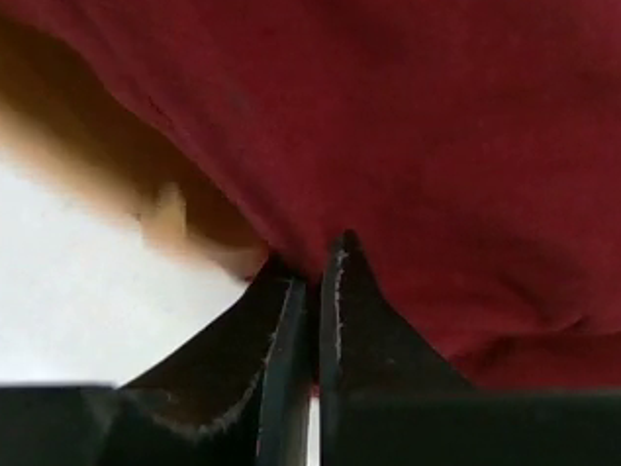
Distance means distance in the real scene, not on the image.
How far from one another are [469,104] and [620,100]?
0.129ft

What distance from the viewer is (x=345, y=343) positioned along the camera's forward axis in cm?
9.3

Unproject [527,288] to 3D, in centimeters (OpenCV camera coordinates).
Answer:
(5.4, 1.4, 19.1)

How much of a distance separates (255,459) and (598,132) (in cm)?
14.7

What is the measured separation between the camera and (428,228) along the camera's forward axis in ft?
0.593

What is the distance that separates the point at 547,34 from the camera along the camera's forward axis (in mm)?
170

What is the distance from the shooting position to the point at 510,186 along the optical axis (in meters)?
0.180

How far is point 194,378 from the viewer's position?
3.28 inches

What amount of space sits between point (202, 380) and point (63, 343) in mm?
254

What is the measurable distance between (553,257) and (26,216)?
24.2 centimetres

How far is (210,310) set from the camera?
307 mm

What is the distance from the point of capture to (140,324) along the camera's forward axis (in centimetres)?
31.3

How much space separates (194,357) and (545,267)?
120mm

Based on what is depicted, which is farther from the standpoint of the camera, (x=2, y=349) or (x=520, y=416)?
(x=2, y=349)

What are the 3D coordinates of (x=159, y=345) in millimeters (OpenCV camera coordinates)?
(-58, 43, 308)

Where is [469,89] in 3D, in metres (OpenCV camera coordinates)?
(0.036, -0.033, 0.172)

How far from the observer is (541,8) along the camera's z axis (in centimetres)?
16.7

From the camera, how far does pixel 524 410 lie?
0.034m

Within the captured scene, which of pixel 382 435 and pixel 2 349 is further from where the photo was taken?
pixel 2 349
